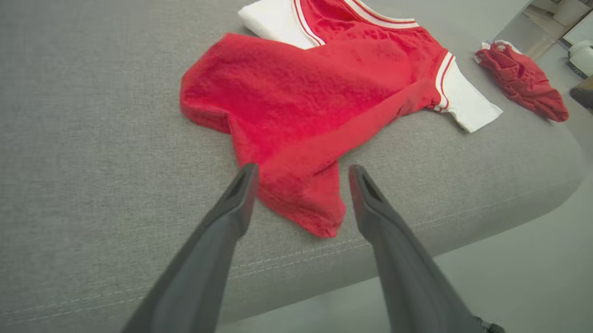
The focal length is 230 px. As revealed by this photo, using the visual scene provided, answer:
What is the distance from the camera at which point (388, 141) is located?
0.261m

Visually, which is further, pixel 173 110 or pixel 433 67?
pixel 433 67

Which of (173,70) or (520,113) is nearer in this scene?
(173,70)

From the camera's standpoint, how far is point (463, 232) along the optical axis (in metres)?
0.258

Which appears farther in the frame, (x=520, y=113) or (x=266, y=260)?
(x=520, y=113)

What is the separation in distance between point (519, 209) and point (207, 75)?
1.391 feet

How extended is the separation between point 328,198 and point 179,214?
0.117 meters

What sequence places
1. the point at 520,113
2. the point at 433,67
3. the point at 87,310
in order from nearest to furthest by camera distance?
the point at 87,310 → the point at 433,67 → the point at 520,113

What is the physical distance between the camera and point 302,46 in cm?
27.8

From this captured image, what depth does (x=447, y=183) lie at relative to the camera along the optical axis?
268mm

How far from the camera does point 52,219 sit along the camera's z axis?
0.147m

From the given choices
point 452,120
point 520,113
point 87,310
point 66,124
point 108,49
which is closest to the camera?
point 87,310

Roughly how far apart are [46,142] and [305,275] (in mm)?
231

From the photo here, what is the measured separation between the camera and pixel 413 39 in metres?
0.375

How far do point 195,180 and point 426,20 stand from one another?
62.2cm

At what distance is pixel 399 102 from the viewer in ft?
0.797

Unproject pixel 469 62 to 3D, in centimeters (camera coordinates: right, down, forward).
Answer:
(34.1, -19.1, 43.4)

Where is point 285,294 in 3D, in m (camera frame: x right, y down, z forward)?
(-0.009, 0.111, 0.183)

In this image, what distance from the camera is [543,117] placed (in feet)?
1.369

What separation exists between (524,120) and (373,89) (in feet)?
1.120

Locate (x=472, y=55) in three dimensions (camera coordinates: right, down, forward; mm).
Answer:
(373, -220, 464)

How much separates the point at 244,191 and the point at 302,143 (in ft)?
0.370

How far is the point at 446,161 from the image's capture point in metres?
0.279
